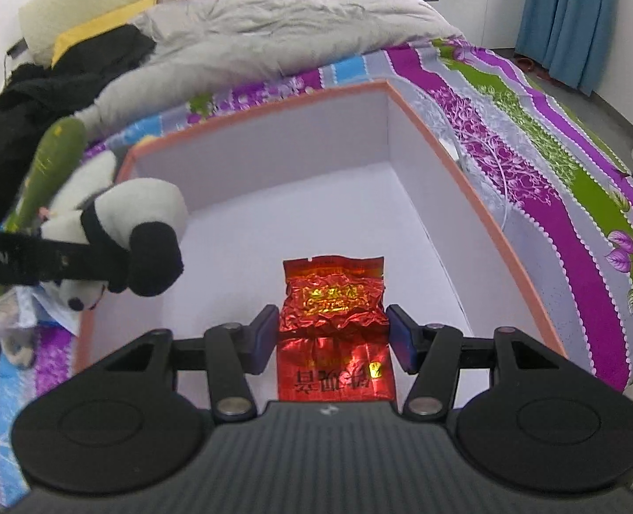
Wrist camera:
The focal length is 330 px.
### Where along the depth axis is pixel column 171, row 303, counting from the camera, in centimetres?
~33.3 cm

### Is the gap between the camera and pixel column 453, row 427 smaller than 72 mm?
yes

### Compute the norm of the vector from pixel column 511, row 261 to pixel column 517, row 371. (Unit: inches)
~5.5 in

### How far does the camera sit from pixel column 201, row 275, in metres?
~0.349 m

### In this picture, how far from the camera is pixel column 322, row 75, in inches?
~20.4 in

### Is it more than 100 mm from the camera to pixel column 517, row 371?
no

